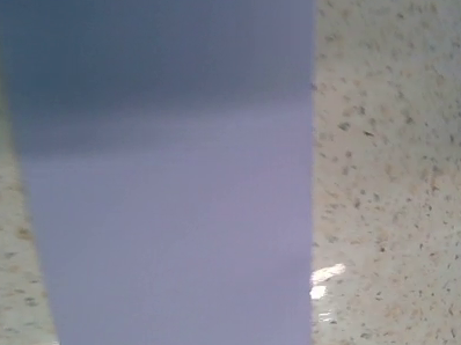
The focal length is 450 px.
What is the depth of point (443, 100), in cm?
20.0
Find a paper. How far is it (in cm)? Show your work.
Pixel: (155, 59)
Edges: (26, 186), (311, 186)
Size in the image = 311 − 26 = 285 px
Actual size ≈ 10.3 cm
Distance = focal length × actual size / size in the image = 450 × 10.3 / 285 = 16.3 cm
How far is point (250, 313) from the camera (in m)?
0.19
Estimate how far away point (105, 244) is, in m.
0.16
